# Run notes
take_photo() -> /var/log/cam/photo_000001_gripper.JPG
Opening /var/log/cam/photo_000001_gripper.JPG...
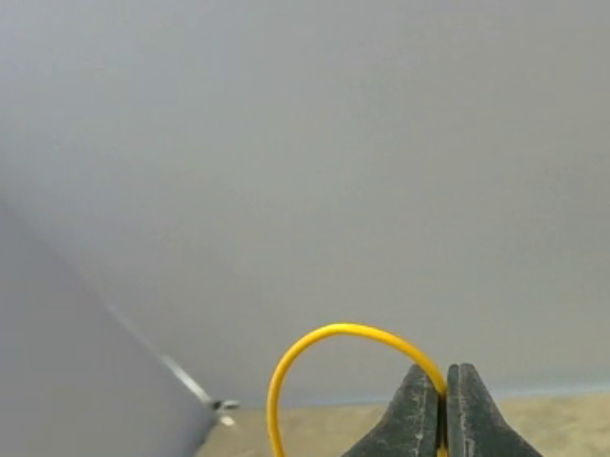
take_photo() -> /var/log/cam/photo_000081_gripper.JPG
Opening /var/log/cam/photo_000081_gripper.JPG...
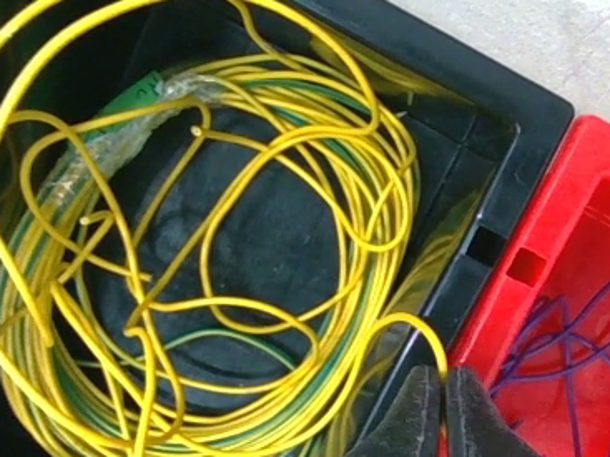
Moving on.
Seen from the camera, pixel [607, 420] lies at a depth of 8.7 inches.
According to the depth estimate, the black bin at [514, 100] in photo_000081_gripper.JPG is 5.8 inches from the camera.
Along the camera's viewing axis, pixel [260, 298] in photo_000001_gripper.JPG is 32.3 inches out.
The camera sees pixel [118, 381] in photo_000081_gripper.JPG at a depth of 8.6 inches.
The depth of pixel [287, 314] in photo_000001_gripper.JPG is 32.4 inches.
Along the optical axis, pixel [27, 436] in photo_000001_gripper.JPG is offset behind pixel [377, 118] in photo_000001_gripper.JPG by 12.4 inches.
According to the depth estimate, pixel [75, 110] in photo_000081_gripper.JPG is 8.2 inches from the camera.
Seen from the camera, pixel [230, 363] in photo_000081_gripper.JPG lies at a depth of 9.1 inches.
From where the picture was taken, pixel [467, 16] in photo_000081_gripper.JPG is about 8.8 inches away.
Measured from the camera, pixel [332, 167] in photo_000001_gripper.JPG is 25.0 inches away.
